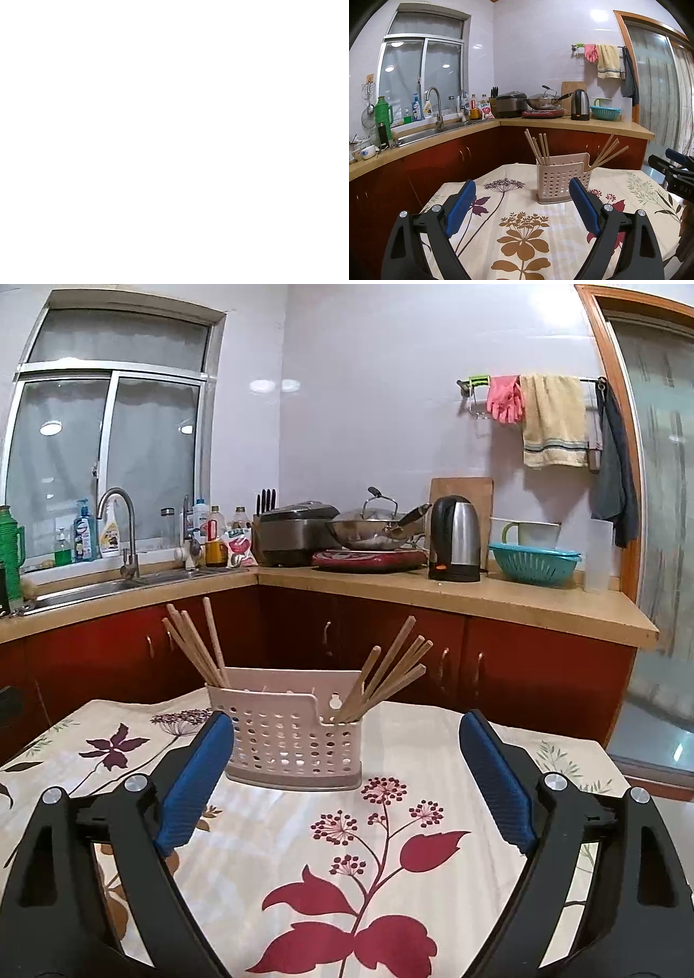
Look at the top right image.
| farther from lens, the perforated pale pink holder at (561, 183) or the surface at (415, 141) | The surface at (415, 141) |
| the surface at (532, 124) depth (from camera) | 918mm |
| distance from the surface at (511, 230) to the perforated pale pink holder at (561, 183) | 204mm |
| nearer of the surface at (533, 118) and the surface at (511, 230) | The surface at (511, 230) |
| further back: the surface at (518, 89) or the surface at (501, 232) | The surface at (518, 89) |
